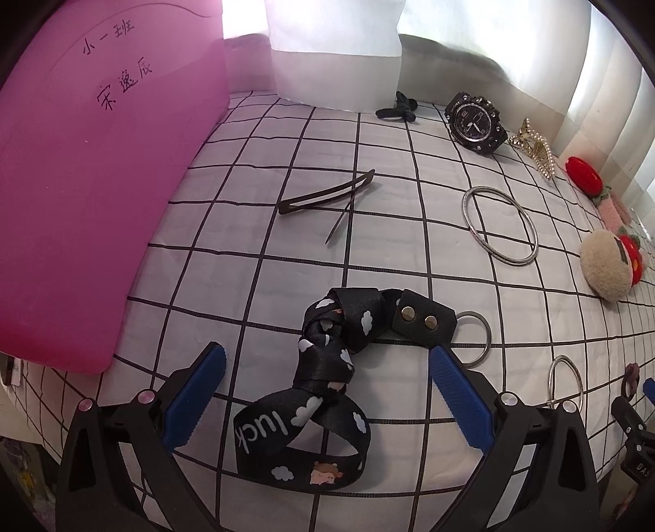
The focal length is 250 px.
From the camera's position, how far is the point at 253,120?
0.21 m

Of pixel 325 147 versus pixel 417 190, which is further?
pixel 325 147

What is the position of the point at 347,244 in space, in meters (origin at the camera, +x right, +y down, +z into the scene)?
(0.012, -0.018, 0.144)

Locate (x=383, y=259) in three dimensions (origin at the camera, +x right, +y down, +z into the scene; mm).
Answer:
(32, -9, 139)

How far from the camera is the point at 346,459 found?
81 mm

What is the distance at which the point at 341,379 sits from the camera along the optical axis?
0.08 meters

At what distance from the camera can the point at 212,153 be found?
0.19m

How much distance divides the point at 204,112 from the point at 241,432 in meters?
0.24

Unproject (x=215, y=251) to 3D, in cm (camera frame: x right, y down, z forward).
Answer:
(-6.7, -1.4, 14.1)

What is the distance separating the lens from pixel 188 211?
15.6cm

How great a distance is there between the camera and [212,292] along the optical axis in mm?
129

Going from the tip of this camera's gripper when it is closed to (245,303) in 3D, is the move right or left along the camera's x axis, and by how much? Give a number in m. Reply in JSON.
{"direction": "left", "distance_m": 0.043}

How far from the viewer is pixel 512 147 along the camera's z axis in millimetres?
214

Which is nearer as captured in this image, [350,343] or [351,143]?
[350,343]

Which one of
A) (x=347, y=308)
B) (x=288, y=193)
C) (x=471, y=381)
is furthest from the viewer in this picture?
(x=288, y=193)

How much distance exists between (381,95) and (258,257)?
208mm

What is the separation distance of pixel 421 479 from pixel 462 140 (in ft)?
0.89

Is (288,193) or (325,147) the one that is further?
(325,147)

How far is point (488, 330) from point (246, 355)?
131mm

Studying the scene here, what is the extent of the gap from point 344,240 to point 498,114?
195 millimetres

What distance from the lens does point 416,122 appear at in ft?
0.71

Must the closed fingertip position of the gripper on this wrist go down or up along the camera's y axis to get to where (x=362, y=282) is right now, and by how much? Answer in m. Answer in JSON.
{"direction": "up", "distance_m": 0.031}

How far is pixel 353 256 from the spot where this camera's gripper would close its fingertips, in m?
0.05

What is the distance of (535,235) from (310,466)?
21.5cm

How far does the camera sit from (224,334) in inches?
4.67

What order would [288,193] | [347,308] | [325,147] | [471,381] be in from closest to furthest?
[471,381] < [347,308] < [288,193] < [325,147]

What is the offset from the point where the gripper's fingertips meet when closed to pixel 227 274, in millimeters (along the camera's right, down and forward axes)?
(-56, -35, 4)
